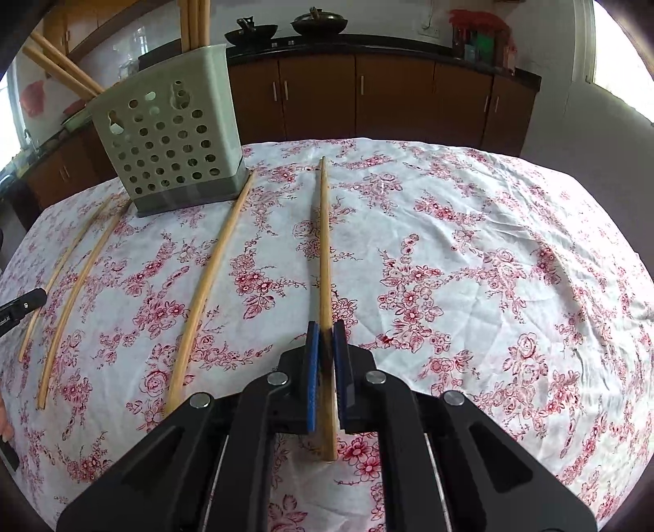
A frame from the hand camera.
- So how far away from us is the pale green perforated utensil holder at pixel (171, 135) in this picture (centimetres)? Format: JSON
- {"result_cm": 16.3}
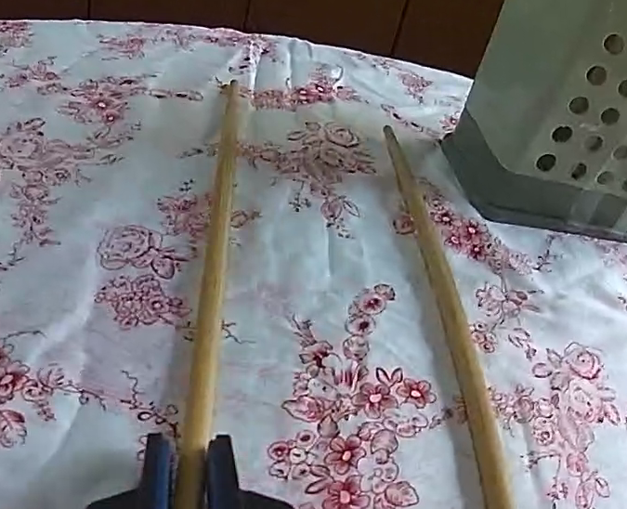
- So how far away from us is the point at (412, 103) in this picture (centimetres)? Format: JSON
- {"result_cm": 29.1}
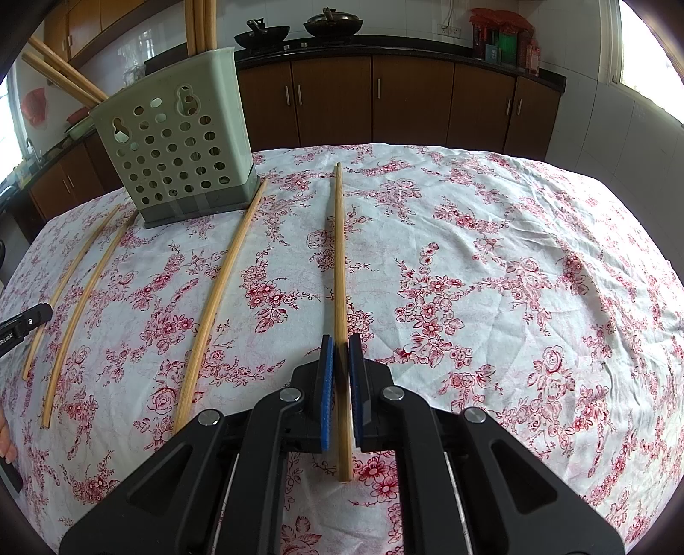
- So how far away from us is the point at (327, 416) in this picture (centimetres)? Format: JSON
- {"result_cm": 7.3}
